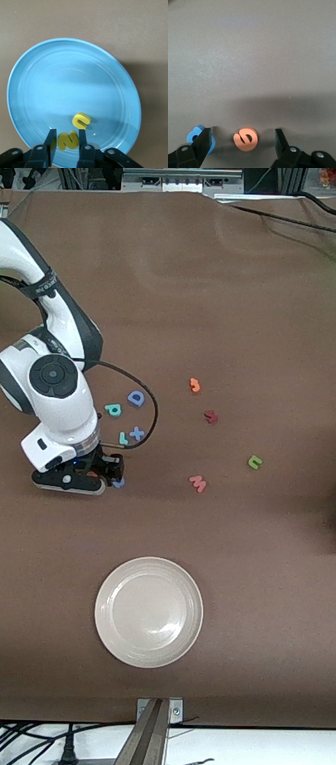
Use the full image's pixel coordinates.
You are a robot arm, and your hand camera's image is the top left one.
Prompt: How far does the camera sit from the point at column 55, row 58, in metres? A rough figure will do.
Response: 0.19 metres

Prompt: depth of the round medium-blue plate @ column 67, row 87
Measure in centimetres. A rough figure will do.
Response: 20 centimetres

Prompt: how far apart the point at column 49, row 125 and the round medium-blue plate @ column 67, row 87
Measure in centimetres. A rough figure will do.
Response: 7 centimetres

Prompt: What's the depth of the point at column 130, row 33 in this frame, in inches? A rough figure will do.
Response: 7 inches

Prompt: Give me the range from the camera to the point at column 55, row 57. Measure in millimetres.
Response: 185 millimetres

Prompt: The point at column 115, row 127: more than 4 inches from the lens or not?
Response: yep

